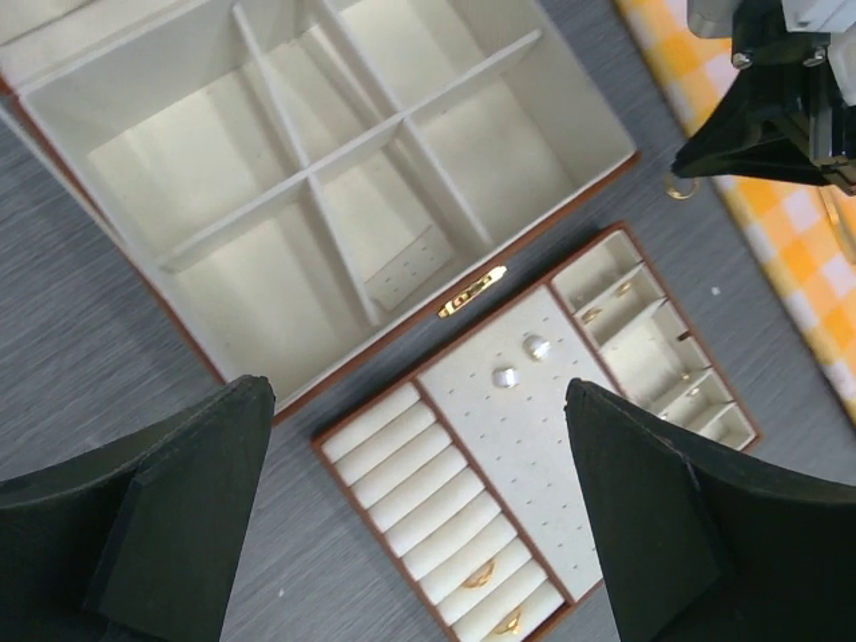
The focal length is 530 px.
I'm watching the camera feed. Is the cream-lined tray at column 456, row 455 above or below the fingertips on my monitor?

In the image, the cream-lined tray at column 456, row 455 is below the fingertips.

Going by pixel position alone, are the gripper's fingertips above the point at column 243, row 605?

Yes.

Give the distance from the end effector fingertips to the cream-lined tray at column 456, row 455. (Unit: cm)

Distance is 13.4 cm.

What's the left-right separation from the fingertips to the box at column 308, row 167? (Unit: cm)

From here, 5.2 cm left.

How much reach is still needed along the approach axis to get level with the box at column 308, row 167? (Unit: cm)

Looks like 13.0 cm.

